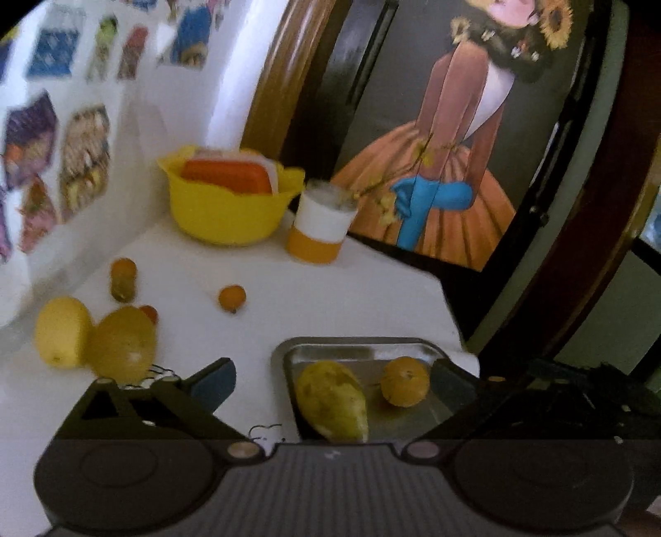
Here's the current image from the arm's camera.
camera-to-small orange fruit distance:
30.3 centimeters
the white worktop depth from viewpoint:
39.6 centimeters
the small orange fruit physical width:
3.1 centimeters
